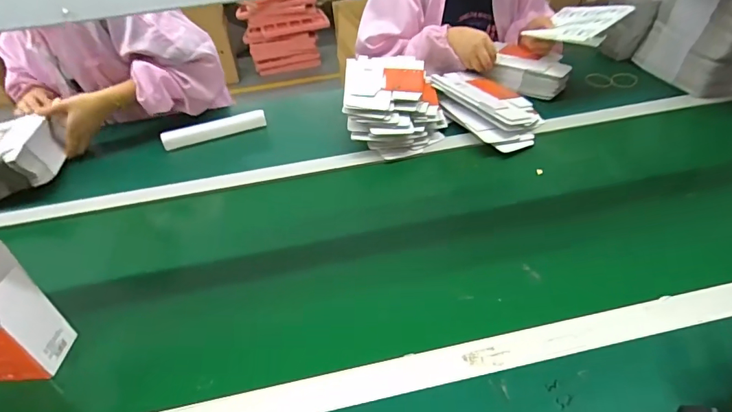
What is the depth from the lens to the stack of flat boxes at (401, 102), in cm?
90.4
